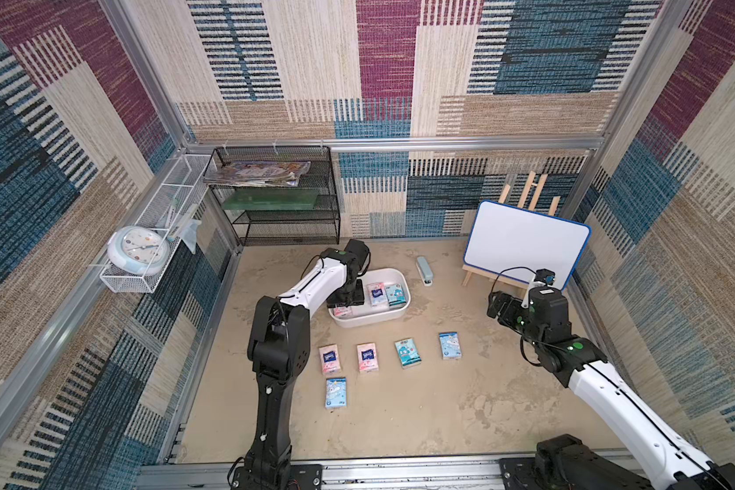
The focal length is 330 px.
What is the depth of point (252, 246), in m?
1.238
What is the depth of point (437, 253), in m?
1.189
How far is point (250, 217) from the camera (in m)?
1.160
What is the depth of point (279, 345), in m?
0.575
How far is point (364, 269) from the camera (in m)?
0.879
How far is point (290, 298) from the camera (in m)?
0.593
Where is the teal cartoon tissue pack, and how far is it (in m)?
(407, 350), 0.925 m
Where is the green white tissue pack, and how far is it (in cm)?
(395, 293), 104.1 cm
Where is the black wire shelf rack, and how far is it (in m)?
(250, 227), 1.157 m
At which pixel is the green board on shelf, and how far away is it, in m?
(241, 199), 1.002 m
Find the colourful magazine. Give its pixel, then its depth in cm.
(228, 176), 84.4 cm
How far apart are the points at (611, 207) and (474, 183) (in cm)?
39.8
